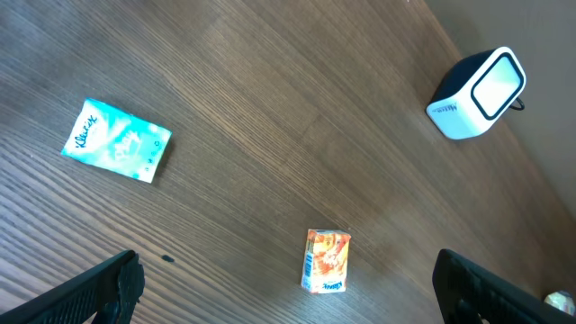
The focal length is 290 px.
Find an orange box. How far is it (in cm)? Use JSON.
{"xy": [327, 242], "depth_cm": 35.6}
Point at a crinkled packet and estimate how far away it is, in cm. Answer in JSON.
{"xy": [117, 142], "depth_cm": 25.0}
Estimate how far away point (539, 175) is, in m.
0.637
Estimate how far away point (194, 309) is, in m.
0.311
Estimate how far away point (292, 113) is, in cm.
36.3
